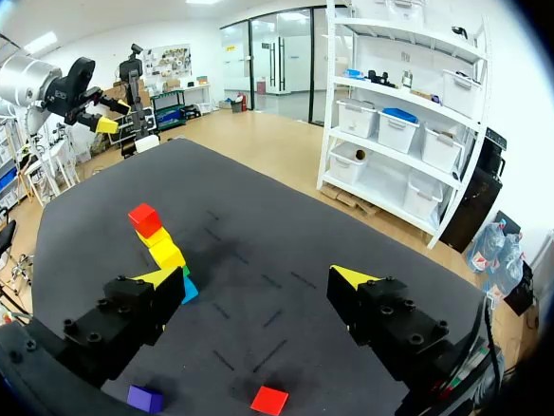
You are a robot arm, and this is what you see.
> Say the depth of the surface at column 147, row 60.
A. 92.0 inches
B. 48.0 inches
A. 92.0 inches
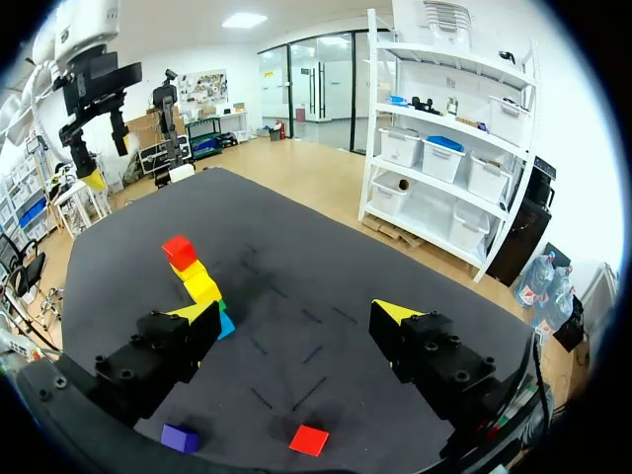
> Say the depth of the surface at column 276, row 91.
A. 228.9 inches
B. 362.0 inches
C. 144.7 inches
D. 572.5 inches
C. 144.7 inches
